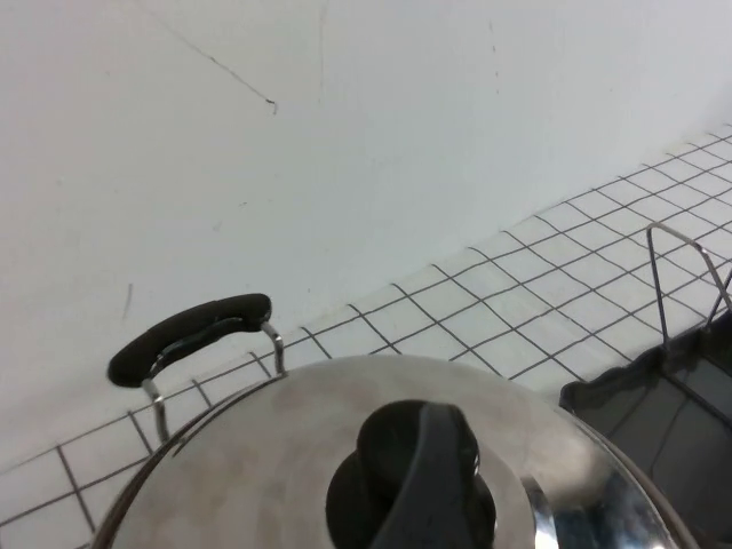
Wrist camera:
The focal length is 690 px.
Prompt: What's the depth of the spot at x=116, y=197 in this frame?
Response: I'd estimate 41.2cm.

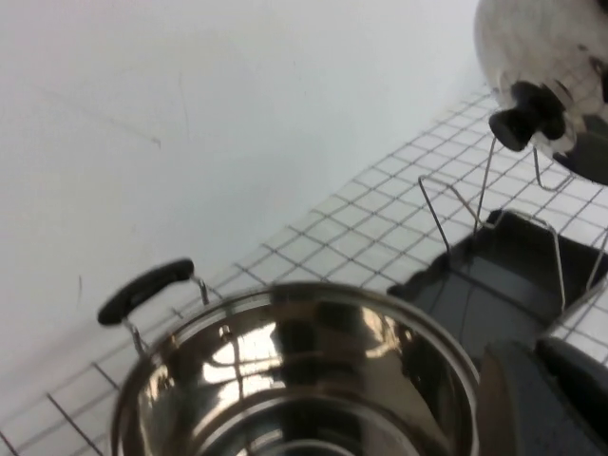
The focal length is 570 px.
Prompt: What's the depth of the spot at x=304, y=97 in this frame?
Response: I'd estimate 66.7cm.

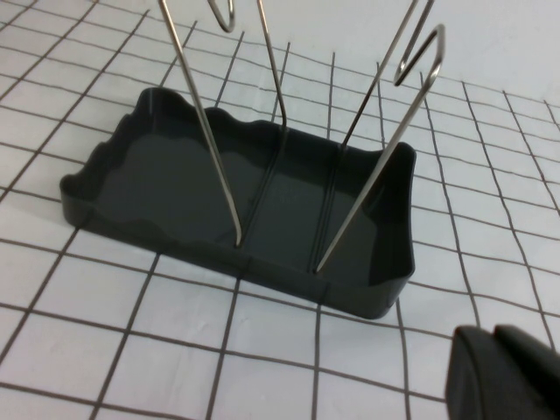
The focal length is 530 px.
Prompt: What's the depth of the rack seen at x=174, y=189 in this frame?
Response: I'd estimate 35.6cm.

